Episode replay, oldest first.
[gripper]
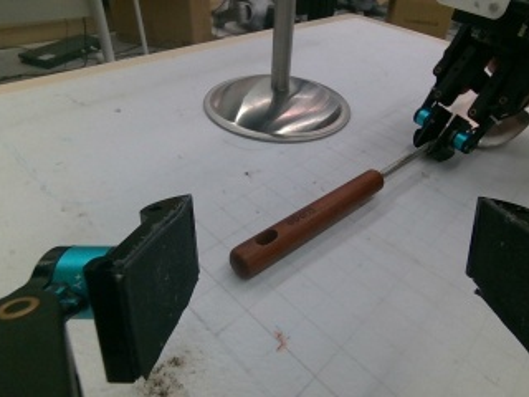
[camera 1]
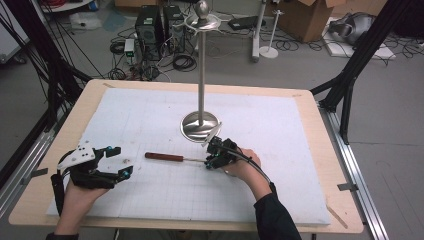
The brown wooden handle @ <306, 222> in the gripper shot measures 1.9 cm across.
